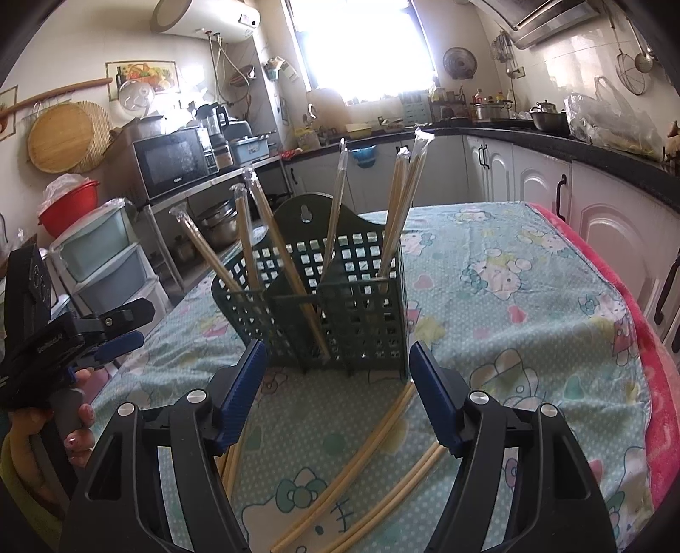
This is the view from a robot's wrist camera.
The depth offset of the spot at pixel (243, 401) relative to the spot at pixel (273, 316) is -14cm.
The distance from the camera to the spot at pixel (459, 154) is 141cm.
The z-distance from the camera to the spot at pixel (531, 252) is 33cm.
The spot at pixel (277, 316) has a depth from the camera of 23cm.
